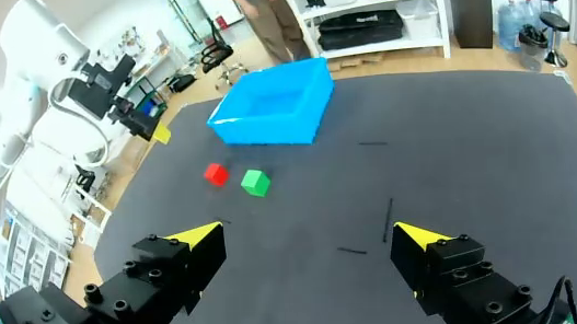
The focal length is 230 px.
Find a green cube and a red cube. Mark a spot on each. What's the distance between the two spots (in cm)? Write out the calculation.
Green cube: pixel (256, 182), depth ≈ 34.5 cm
Red cube: pixel (215, 175), depth ≈ 40.0 cm
Difference in the image plane ≈ 9.6 cm
Depth difference = 40.0 - 34.5 = 5.5 cm
Straight-line distance = √(difference in the image plane² + depth difference²) = √(9.6² + 5.5²) = 11.1 cm
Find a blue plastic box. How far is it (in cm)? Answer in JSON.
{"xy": [276, 105], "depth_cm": 51.3}
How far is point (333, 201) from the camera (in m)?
0.307
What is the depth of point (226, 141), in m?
0.481
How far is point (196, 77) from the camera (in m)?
3.458
